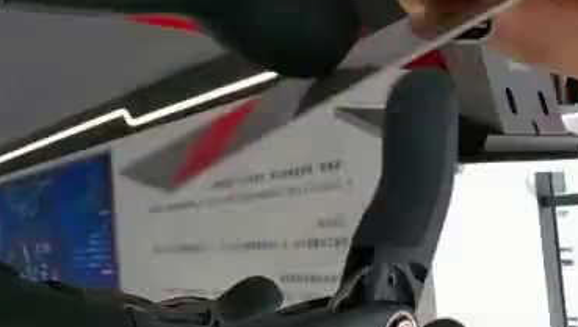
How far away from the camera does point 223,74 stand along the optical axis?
468.7 cm

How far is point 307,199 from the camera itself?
386.9 cm

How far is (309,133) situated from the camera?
390.0cm

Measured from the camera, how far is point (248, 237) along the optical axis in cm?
427.7

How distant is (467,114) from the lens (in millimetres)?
1173

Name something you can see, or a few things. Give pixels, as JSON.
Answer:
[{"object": "card", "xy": [422, 43]}]

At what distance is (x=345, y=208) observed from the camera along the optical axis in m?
3.61

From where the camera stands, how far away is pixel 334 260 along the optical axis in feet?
12.01

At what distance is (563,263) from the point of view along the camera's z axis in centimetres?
387.2
